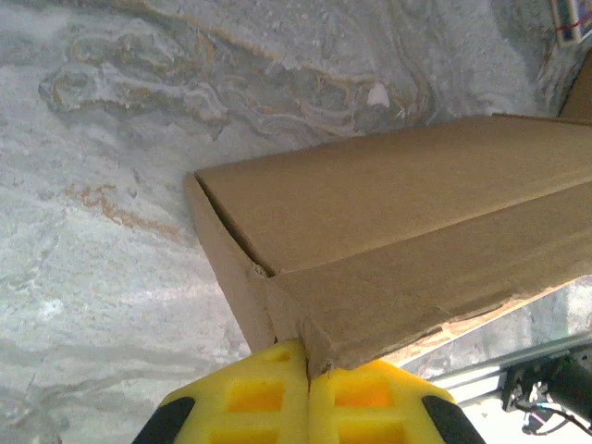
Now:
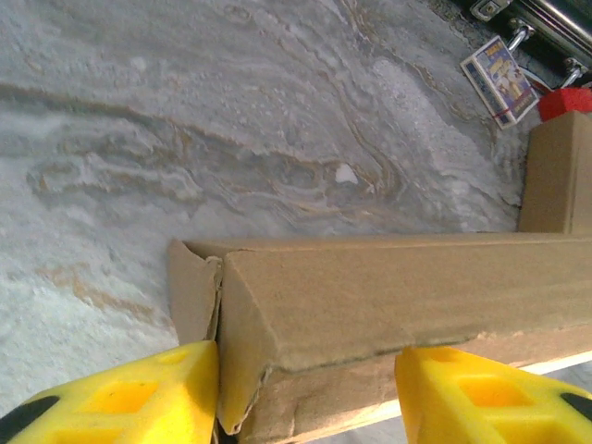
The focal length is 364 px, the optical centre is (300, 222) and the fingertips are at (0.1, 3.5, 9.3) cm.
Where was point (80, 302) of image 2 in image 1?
[110, 222]
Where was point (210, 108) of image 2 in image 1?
[238, 7]
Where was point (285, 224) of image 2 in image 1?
[309, 148]
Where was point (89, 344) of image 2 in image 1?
[122, 259]
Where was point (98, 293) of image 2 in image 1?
[127, 214]
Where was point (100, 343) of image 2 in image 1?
[132, 258]
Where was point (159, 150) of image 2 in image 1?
[181, 60]
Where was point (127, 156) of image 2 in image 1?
[145, 68]
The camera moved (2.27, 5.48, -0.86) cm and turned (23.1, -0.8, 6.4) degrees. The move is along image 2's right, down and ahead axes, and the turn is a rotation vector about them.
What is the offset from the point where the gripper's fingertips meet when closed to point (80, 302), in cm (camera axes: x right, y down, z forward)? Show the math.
Same point in image 1: (110, 222)
Lens distortion: small
Without the rotation = (110, 222) rotated by (-23.1, 0.8, -6.4) degrees = (108, 400)
Parallax in y = 400 - 302 = 98 px
Pixels from centre = 400 - 222 = 178 px
Depth = (focal length * move down - pixels from centre * move ahead) / parallax = (364 * 5.48 - 178 * (-0.86)) / 98 = (1994.72 - (-153.08)) / 98 = 2147.8 / 98 = 21.9 cm
Right of the camera: about -13.5 cm
Down from the camera: about 4.9 cm
From the fingertips = (right, down, depth) - fingertips = (-13.5, 4.9, 21.9) - (0.1, 3.5, 9.3) = (-13.6, 1.4, 12.6) cm
Between the fingers? no
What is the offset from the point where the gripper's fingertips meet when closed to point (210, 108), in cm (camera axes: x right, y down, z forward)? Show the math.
Same point in image 1: (238, 7)
Lens distortion: small
Without the rotation = (238, 7) rotated by (-23.1, 0.8, -6.4) degrees = (238, 181)
Parallax in y = 181 - 108 = 73 px
Pixels from centre = 181 - 222 = -41 px
Depth = (focal length * move down - pixels from centre * move ahead) / parallax = (364 * 5.48 - (-41) * (-0.86)) / 73 = (1994.72 - 35.26) / 73 = 1959.46 / 73 = 26.8 cm
Right of the camera = (x - centre x) * depth / focal length = (210 - 300) * 26.8 / 364 = -6.6 cm
Down from the camera = (y - centre y) * depth / focal length = (108 - 222) * 26.8 / 364 = -8.4 cm
From the fingertips = (right, down, depth) - fingertips = (-6.6, -8.4, 26.8) - (0.1, 3.5, 9.3) = (-6.7, -11.9, 17.5) cm
Between the fingers? no
